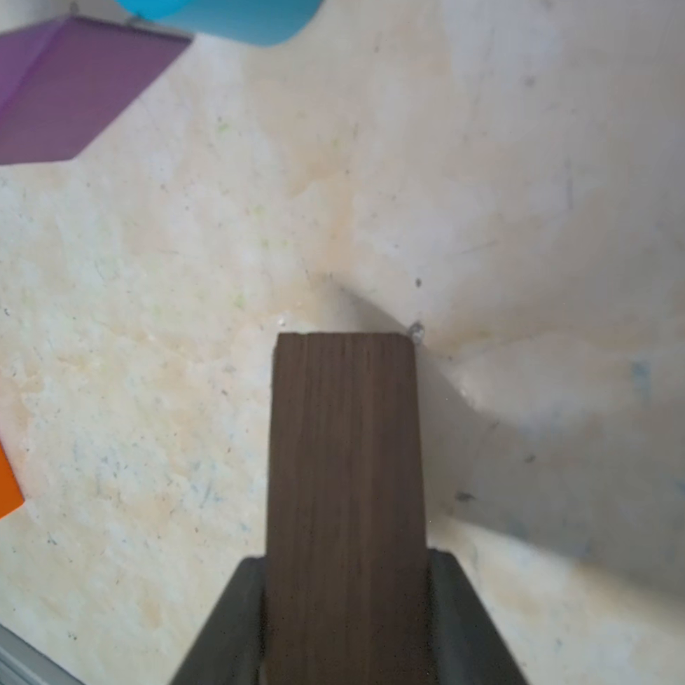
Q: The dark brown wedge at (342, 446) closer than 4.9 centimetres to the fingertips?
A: yes
